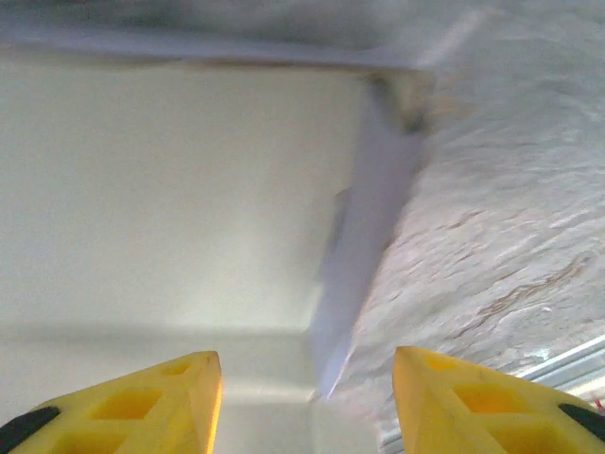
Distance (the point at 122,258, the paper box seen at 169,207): 0.033 m
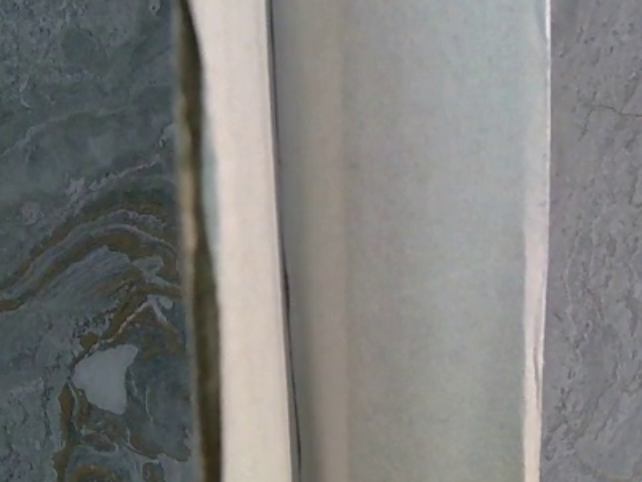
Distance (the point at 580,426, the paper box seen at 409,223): 0.160 m
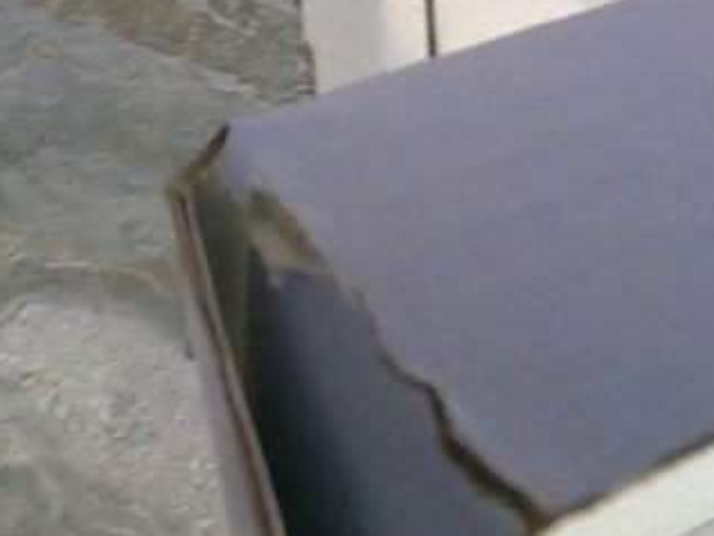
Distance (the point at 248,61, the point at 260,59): 0.006 m
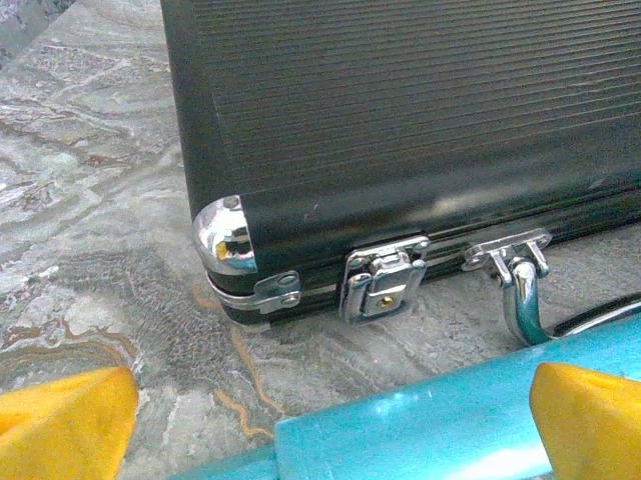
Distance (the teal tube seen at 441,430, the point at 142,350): 0.107 m
